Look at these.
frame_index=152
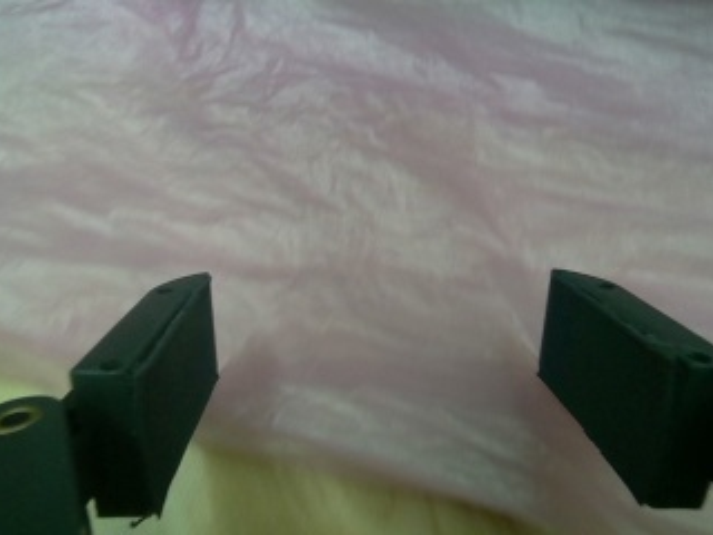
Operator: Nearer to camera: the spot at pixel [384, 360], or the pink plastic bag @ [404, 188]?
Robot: the spot at pixel [384, 360]
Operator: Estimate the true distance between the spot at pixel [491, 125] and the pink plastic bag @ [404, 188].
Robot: approx. 39 millimetres
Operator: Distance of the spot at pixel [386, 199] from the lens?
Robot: approx. 137 millimetres
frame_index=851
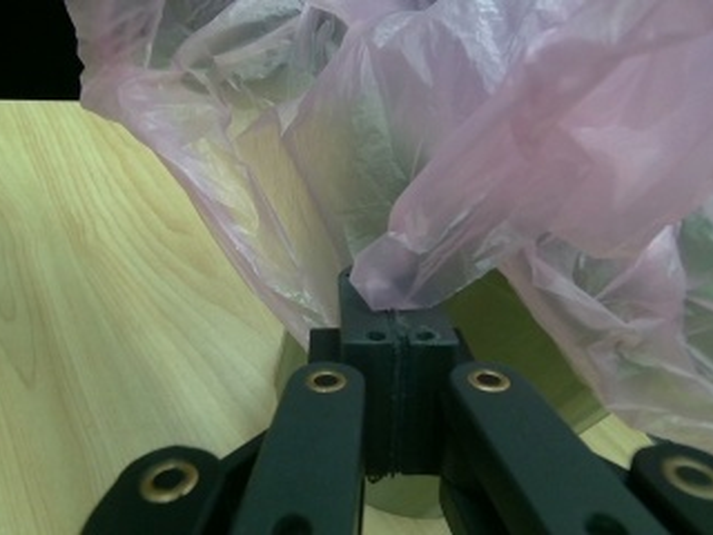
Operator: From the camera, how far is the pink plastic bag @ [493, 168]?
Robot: approx. 85 millimetres
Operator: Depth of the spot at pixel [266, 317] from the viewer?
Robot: approx. 337 millimetres
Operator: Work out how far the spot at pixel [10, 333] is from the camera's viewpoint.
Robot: approx. 263 millimetres
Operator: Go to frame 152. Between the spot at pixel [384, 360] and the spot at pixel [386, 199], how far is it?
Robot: approx. 47 millimetres
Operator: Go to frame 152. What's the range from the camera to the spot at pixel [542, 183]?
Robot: approx. 143 millimetres
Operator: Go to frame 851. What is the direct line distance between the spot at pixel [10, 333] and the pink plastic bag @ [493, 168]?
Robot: approx. 287 millimetres
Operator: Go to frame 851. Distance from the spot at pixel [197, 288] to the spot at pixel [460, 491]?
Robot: approx. 294 millimetres
